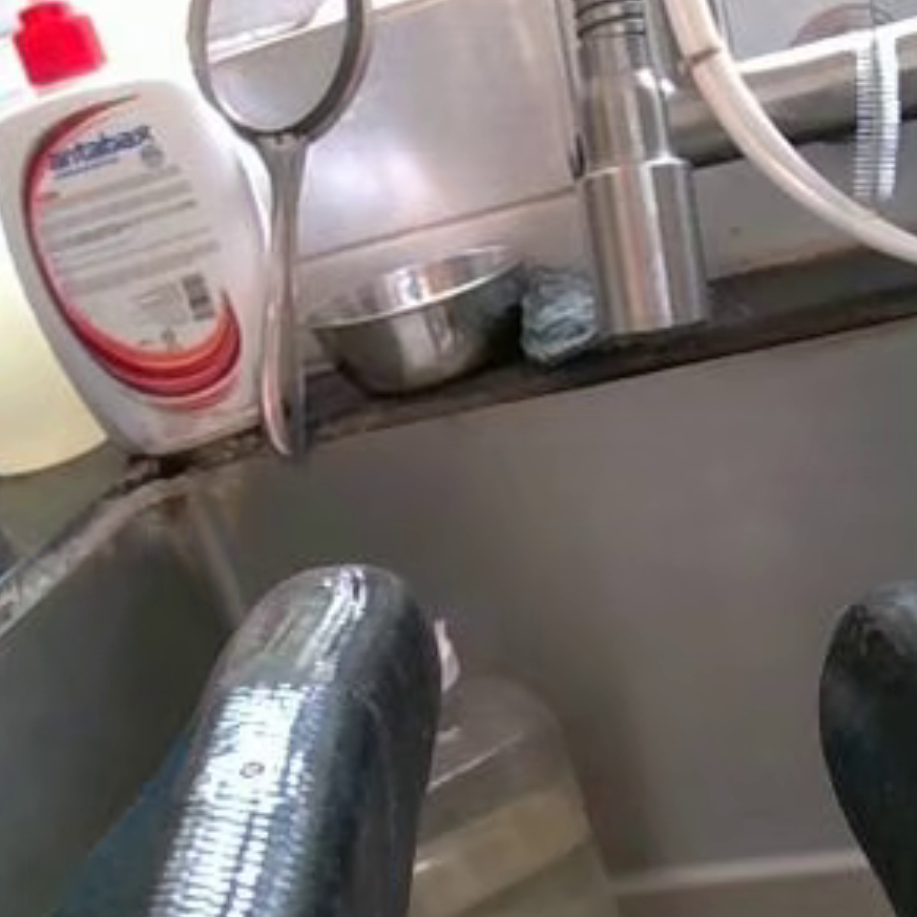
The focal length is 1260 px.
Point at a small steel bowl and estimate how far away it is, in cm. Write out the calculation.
Pixel: (439, 319)
Edges: (333, 356), (522, 293)
Apparent size = √((522 − 333)² + (356 − 293)²) = 199 px
Actual size ≈ 7.0 cm
Depth = focal length × actual size / apparent size = 1260 × 7.0 / 199 = 44.3 cm
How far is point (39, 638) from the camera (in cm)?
38.1
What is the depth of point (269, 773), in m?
0.066
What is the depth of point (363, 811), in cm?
7.0
